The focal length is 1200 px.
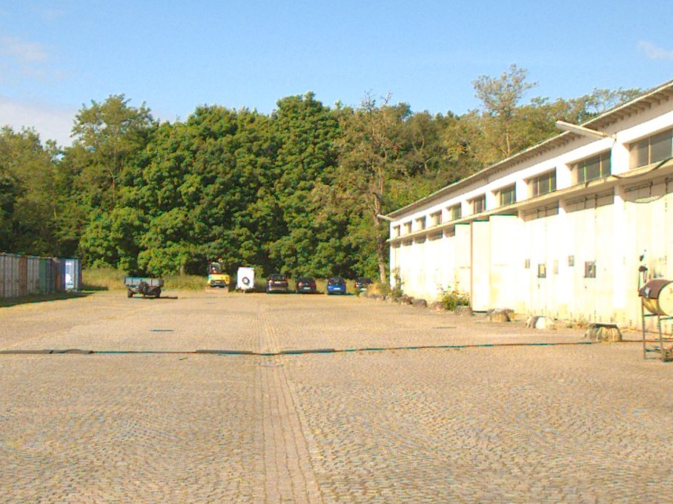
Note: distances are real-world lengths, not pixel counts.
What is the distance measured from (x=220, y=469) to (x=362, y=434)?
2.73m

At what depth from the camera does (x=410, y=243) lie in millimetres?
75104

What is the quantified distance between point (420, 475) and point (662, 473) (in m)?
1.85

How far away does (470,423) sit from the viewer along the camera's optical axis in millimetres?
12819

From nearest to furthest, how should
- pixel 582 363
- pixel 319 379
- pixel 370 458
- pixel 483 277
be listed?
pixel 370 458 < pixel 319 379 < pixel 582 363 < pixel 483 277

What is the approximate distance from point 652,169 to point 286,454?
817 inches

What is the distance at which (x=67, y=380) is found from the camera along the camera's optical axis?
59.2 ft

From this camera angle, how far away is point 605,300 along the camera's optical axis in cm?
3481

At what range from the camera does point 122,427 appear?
12.2 meters

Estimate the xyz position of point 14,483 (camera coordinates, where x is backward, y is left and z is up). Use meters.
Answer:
(-8.77, 2.41, -1.65)

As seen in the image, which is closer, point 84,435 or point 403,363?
point 84,435

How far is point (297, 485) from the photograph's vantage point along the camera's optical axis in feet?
30.4

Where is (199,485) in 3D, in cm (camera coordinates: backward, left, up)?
(-901, 105, -169)

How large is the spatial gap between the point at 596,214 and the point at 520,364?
622 inches

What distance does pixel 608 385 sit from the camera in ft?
55.0

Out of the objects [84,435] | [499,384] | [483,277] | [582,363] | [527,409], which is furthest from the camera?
[483,277]

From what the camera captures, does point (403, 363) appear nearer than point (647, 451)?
No

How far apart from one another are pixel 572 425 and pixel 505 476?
10.9 feet

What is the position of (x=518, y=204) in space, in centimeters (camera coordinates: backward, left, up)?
(-4413, -657, 165)

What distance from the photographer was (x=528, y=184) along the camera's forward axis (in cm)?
4487

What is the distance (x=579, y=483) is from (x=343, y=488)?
5.68 ft

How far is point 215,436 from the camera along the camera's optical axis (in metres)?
11.8

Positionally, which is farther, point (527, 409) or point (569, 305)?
point (569, 305)
